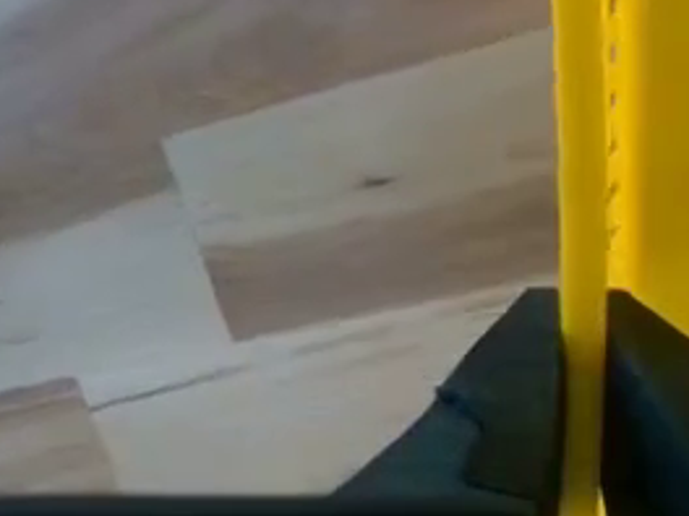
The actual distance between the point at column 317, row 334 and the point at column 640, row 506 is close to 0.105 m.
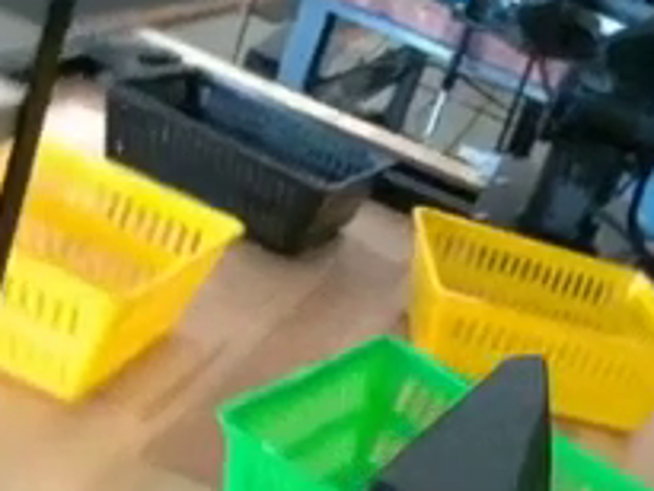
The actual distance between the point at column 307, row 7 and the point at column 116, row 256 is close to 1.408 m.
